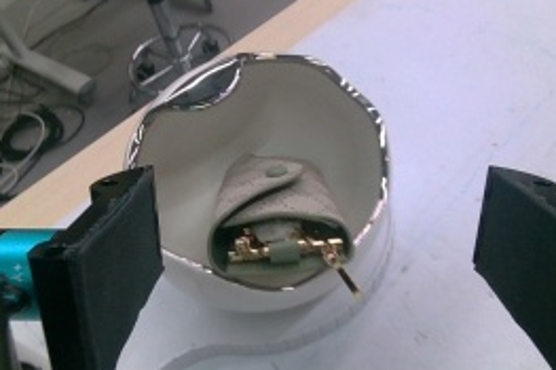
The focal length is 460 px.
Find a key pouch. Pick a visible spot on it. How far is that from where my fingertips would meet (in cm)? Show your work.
Where the fingertips would meet: at (316, 220), depth ≈ 11.4 cm
Key pouch: at (278, 220), depth ≈ 19.4 cm
Ahead = object depth - fingertip depth = 19.4 - 11.4 = 8.0 cm
Right of the fingertips ≈ -0.9 cm
Down from the fingertips ≈ 0.5 cm
Straight-line distance = √(ahead² + right² + down²) = √(8.0² + (-0.9)² + 0.5²) = 8.1 cm
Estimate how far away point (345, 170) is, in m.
0.251
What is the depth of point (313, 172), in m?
0.231
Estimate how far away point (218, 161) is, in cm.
28.2
